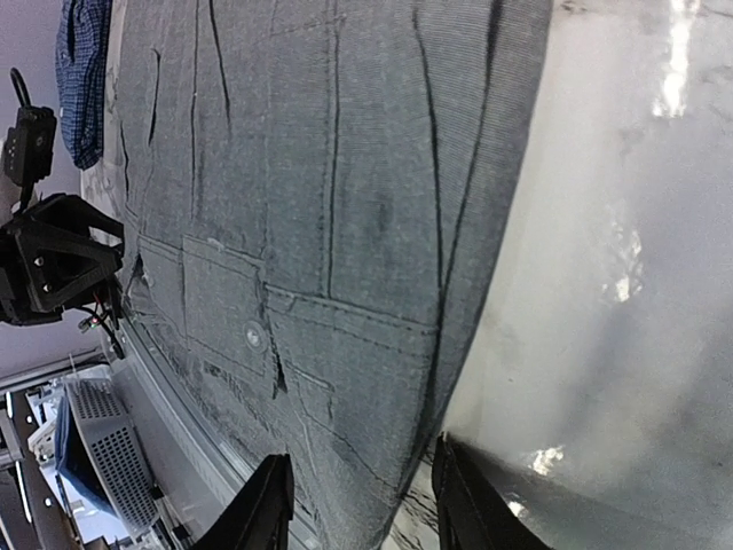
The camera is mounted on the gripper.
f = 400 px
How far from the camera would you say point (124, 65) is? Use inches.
Its depth is about 8 inches.

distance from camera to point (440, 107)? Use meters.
I'd say 0.07 meters.

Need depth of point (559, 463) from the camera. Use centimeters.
The depth is 7 centimeters.

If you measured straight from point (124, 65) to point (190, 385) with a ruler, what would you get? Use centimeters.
Around 22 centimeters.

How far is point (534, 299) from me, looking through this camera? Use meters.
About 0.07 meters from the camera.

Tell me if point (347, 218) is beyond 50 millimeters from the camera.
Yes

